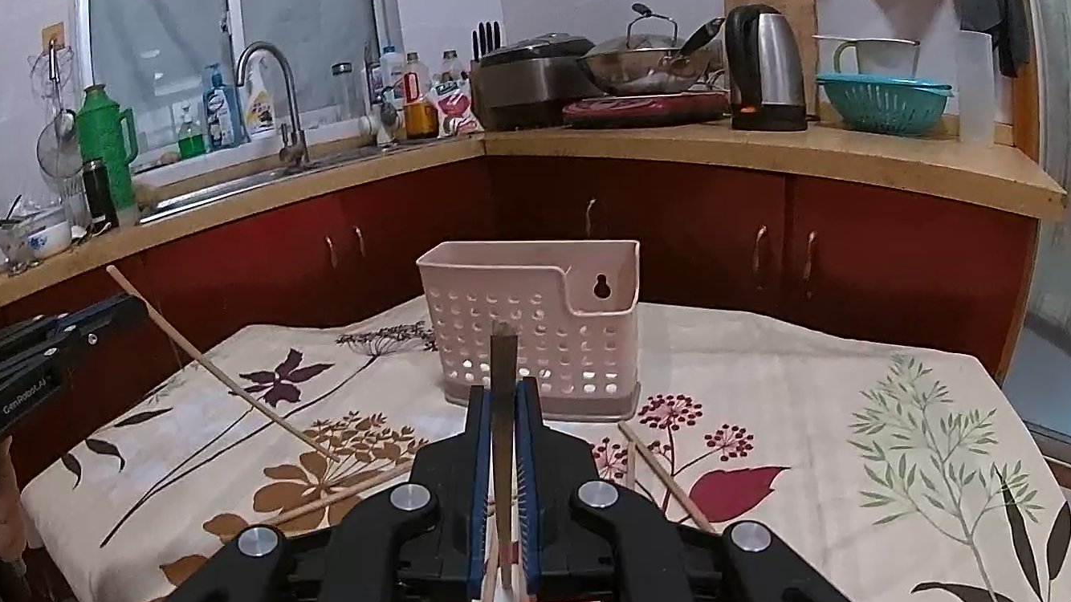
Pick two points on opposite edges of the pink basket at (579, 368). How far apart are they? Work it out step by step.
True span ~ 17.9 cm
Opposite edges: (435, 331), (638, 330)
Apparent span = sqrt((638 - 435)**2 + (331 - 330)**2) = 203 px
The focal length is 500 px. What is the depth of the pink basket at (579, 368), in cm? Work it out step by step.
Depth = focal length * true span / apparent span = 500 * 17.9 / 203 = 44.1 cm
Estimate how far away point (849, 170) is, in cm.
50.2
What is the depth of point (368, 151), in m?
1.258
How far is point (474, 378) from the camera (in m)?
0.450
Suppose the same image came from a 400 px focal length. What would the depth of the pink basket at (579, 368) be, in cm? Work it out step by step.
Depth = focal length * true span / apparent span = 400 * 17.9 / 203 = 35.3 cm
